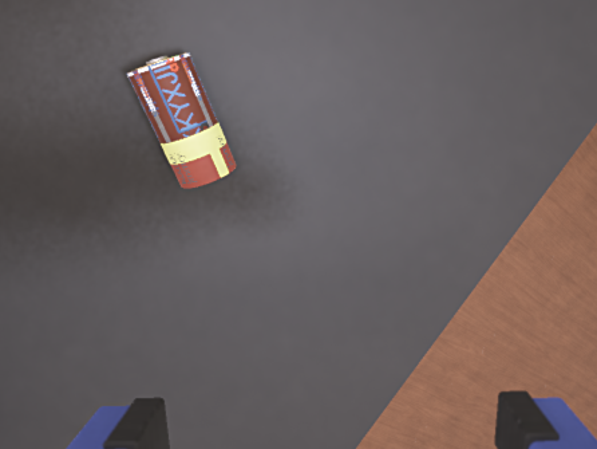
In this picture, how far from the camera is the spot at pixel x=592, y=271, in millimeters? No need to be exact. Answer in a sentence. Looking through the camera, the spot at pixel x=592, y=271 is about 1193 mm away.
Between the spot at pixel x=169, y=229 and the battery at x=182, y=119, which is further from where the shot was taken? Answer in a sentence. Seen from the camera, of the battery at x=182, y=119 and the spot at pixel x=169, y=229 the further one is the spot at pixel x=169, y=229.
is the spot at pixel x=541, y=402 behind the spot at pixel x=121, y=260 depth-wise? no
